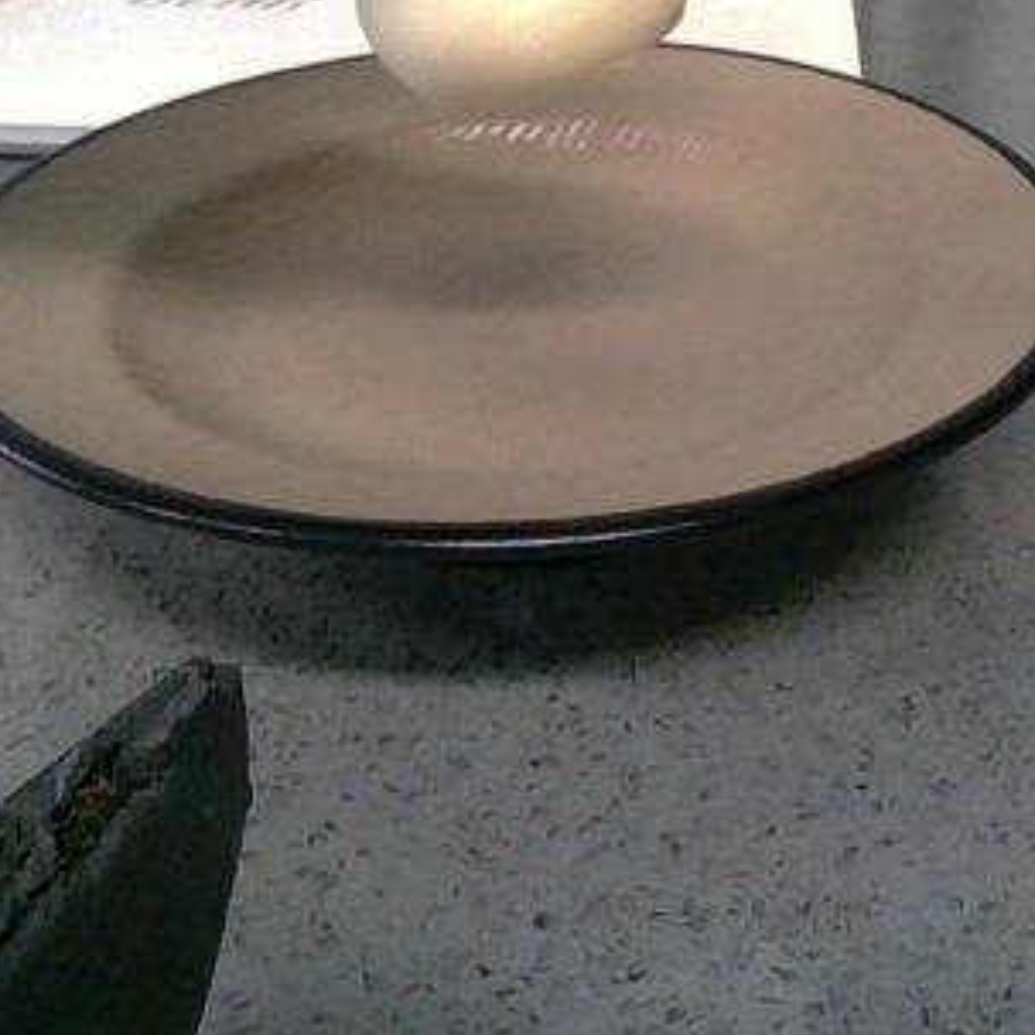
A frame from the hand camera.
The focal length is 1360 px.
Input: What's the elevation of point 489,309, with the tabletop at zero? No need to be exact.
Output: 18mm.
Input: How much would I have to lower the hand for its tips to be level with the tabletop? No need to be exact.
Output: 88mm.
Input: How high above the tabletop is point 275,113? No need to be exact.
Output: 46mm.
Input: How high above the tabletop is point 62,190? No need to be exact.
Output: 47mm.
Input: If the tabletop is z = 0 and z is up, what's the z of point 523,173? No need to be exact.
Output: 29mm.
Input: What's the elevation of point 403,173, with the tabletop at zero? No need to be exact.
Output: 31mm.
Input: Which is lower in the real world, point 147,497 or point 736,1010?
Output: Point 736,1010.
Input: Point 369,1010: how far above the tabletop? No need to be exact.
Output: 0mm.
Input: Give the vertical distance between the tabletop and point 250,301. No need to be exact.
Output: 24mm.
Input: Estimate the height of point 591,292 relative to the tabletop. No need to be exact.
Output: 19mm.
